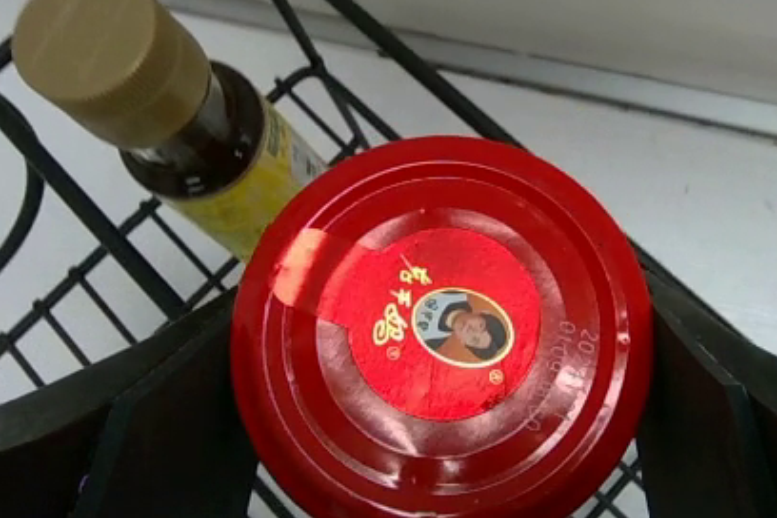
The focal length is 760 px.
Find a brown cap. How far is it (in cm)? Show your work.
Pixel: (99, 48)
Edges: (61, 108), (162, 7)
Size in pixels = √((162 − 61)² + (108 − 7)²) = 143 px
Physical size ≈ 2.6 cm
Distance = focal length × physical size ÷ size in pixels = 760 × 2.6 ÷ 143 = 13.8 cm
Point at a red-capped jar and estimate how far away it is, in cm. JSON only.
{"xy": [442, 315], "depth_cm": 11.5}
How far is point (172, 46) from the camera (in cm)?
14.4
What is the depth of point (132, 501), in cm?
8.1
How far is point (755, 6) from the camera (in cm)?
37.1
